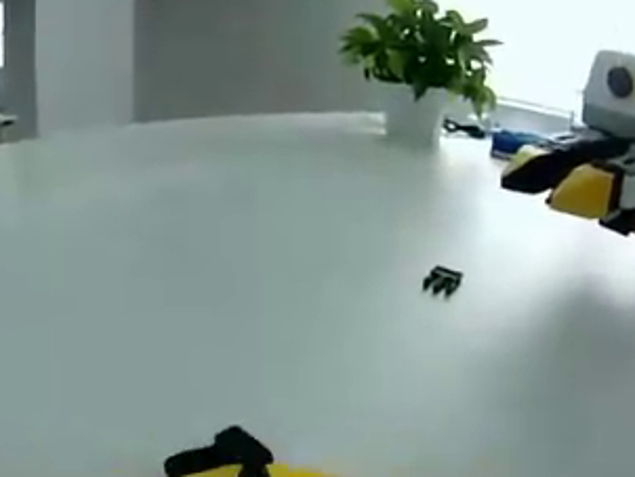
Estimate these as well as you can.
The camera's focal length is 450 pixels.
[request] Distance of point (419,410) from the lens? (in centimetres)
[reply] Point (419,410) appears at a camera distance of 16.4cm.
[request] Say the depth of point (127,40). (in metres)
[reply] The range from the camera to point (127,40) is 2.570m.
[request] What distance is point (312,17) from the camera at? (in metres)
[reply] From the viewpoint of this photo, point (312,17) is 2.573m away.
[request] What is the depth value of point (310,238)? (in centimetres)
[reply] Point (310,238) is at a depth of 33.5cm.
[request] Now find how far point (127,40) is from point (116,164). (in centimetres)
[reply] From point (116,164) to point (127,40) it is 255.2cm.
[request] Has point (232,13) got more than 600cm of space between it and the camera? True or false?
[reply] False
